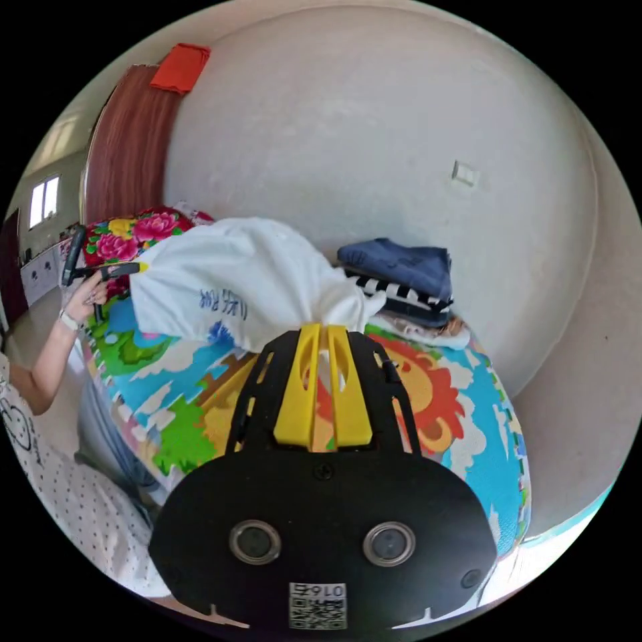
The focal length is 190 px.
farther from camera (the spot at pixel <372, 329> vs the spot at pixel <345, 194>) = The spot at pixel <345, 194>.
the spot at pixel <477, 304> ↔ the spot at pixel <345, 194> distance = 89.5 centimetres.
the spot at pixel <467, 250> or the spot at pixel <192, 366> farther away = The spot at pixel <467, 250>.
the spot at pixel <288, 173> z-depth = 78.4 centimetres.
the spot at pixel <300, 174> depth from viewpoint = 77.6 centimetres.
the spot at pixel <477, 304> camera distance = 82.0 centimetres.
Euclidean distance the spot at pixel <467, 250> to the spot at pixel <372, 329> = 65.6 centimetres.
